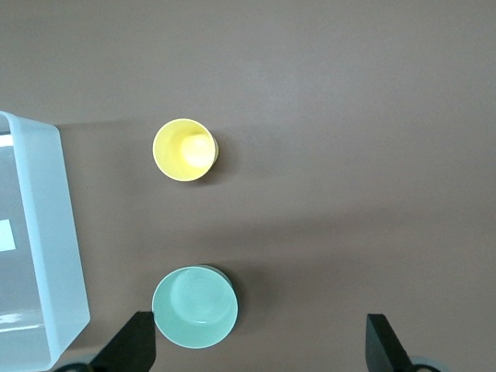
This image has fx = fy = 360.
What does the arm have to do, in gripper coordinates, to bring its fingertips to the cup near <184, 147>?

13.6cm to the left, then 8.4cm up, then 36.3cm forward.

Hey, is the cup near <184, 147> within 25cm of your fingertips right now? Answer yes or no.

No.

